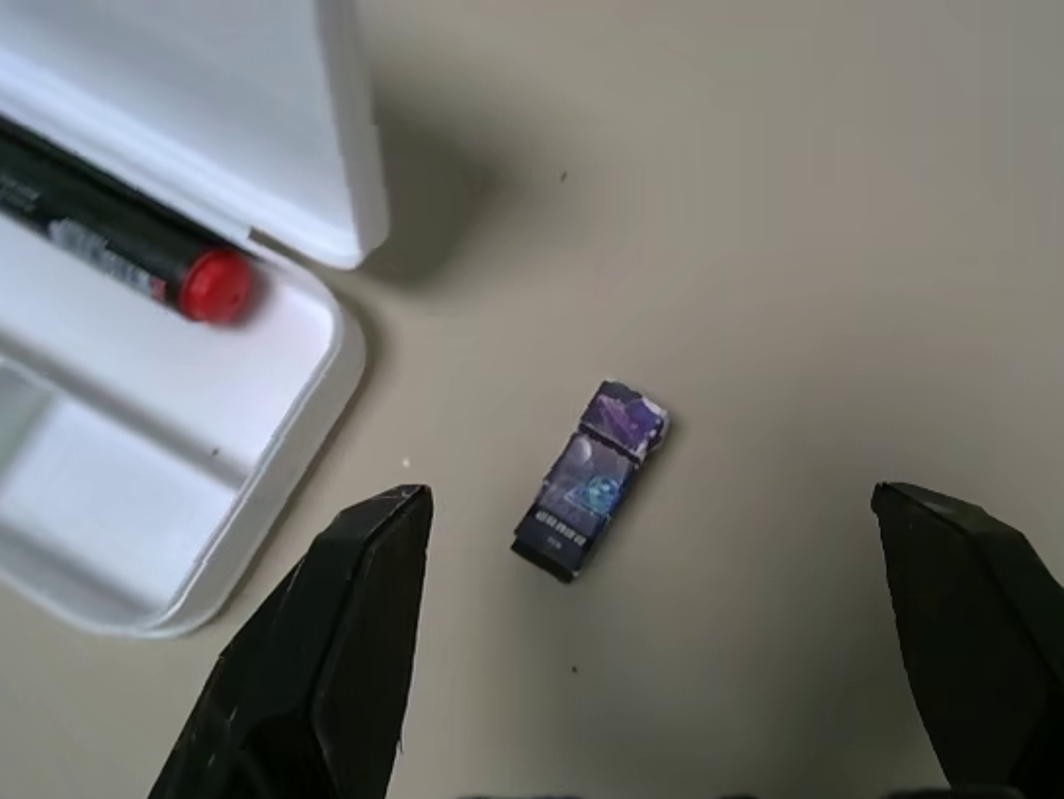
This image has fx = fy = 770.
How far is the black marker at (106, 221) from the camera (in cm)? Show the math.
Physical size ≈ 1.9 cm
Endpoints: (85, 260), (125, 186)
Size in pixels = sqrt((125 - 85)^2 + (260 - 186)^2) = 84 px
Distance from the camera = focal length * physical size / size in pixels = 770 * 1.9 / 84 = 17.4 cm
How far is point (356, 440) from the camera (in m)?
0.178
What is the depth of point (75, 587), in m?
0.167
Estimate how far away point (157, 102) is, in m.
0.158
